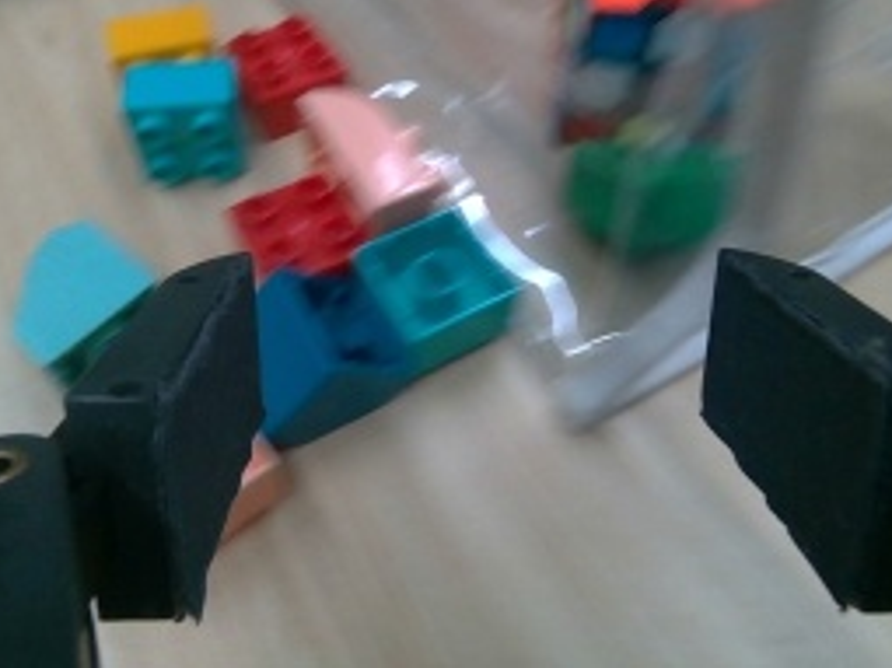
Prompt: If the frame were rotated by one half-turn, where would the green toy brick at (442, 292) sit relative to the orange plastic building block at (169, 33), left or right?
(a) left
(b) right
Response: (a) left

Prompt: If I'm facing the camera, should I look to my left or right of the green toy brick at (442, 292) to find the orange plastic building block at (169, 33)?
(a) right
(b) left
Response: (a) right

Prompt: If the image is covered over from the bottom upward, is the orange plastic building block at (169, 33) hidden before the green toy brick at (442, 292)?
(a) no
(b) yes
Response: (a) no

